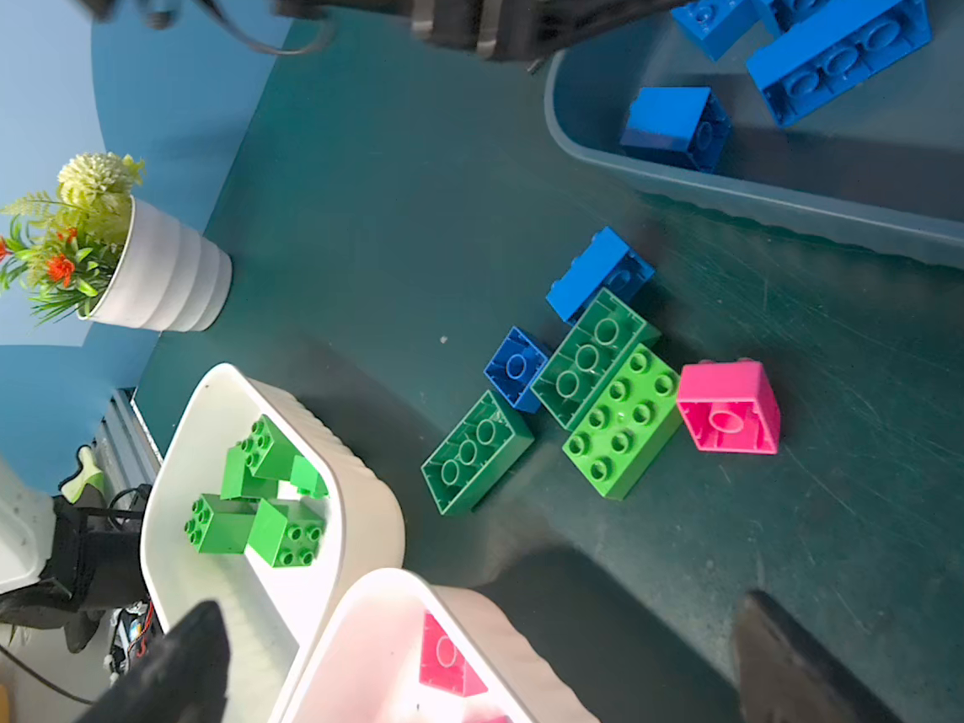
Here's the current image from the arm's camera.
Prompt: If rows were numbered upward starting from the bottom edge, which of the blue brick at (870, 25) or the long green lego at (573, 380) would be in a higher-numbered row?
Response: the blue brick

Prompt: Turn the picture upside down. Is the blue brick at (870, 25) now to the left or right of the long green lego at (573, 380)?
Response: left

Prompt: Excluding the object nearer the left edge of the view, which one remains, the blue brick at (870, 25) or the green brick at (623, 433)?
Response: the blue brick

